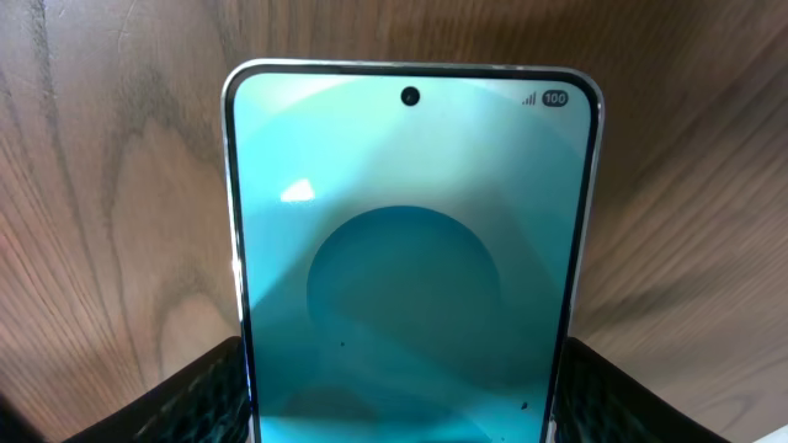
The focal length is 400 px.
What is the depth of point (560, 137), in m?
0.07
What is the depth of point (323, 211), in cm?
7.8
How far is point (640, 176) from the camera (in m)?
0.19
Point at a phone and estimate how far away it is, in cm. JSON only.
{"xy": [411, 165], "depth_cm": 7.5}
